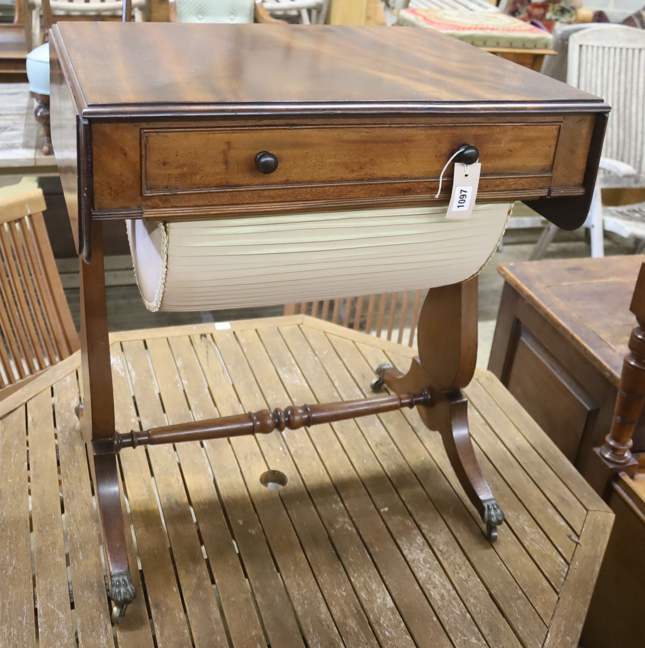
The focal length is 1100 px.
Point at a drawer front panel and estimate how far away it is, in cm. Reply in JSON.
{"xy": [335, 155], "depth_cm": 116.7}
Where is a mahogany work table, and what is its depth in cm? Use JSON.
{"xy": [295, 167], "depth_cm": 115.8}
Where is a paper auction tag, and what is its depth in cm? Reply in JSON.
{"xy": [463, 190], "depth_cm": 123.0}
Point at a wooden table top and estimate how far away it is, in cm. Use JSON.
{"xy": [290, 65], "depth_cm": 127.7}
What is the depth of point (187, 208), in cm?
113.8
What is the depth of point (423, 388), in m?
1.58
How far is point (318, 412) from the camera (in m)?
1.48
